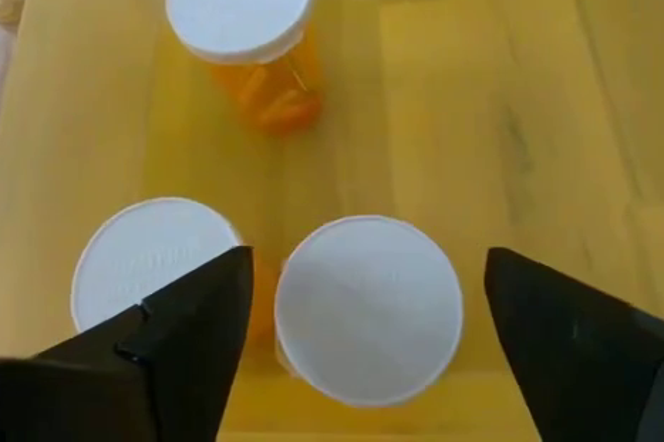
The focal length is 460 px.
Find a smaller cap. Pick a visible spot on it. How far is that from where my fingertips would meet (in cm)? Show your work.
Where the fingertips would meet: at (379, 270), depth ≈ 11.0 cm
Smaller cap: at (165, 235), depth ≈ 10.9 cm
Ahead = object depth - fingertip depth = 10.9 - 11.0 = -0.1 cm
Right of the fingertips ≈ -5.1 cm
Down from the fingertips ≈ -0.8 cm
Distance = √(ahead² + right² + down²) = √((-0.1)² + (-5.1)² + (-0.8)²) = 5.2 cm
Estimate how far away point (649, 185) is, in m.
0.174
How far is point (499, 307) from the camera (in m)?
0.100
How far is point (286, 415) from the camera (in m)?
0.161
